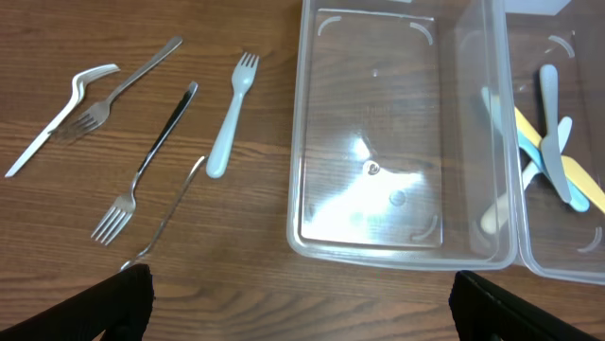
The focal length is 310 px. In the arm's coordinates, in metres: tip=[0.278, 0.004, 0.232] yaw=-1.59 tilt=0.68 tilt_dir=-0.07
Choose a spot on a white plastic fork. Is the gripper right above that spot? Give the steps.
White plastic fork: at (242, 79)
Spot straight below the gripper: (292, 253)
Gap right in the picture ≈ -0.064 m
Gap up in the picture ≈ 0.200 m
Picture right, in the arm's axes = (cos(yaw), sin(yaw)) = (cos(-1.59), sin(-1.59)) = (-0.019, -1.000)
Picture up, in the arm's axes = (-sin(yaw), cos(yaw)) = (1.000, -0.019)
Move = gap right · picture right + gap up · picture up = -0.064 · (-0.019, -1.000) + 0.200 · (1.000, -0.019) = (0.201, 0.060) m
Goal = tip + move = (0.278, 0.004) + (0.201, 0.060) = (0.479, 0.064) m
Distance to move = √(0.201² + 0.060²) = 0.210 m
Lined up (within 0.02 m)? 0.210 ≥ 0.02, so no
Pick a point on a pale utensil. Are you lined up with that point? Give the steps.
Pale utensil: at (93, 74)
Spot straight below the gripper: (292, 253)
Gap right in the picture ≈ -0.240 m
Gap up in the picture ≈ 0.201 m
Picture right, in the arm's axes = (cos(yaw), sin(yaw)) = (cos(-1.59), sin(-1.59)) = (-0.019, -1.000)
Picture up, in the arm's axes = (-sin(yaw), cos(yaw)) = (1.000, -0.019)
Move = gap right · picture right + gap up · picture up = -0.240 · (-0.019, -1.000) + 0.201 · (1.000, -0.019) = (0.206, 0.236) m
Goal = tip + move = (0.278, 0.004) + (0.206, 0.236) = (0.484, 0.240) m
Distance to move = √(0.206² + 0.236²) = 0.313 m
Lined up (within 0.02 m)? 0.313 ≥ 0.02, so no
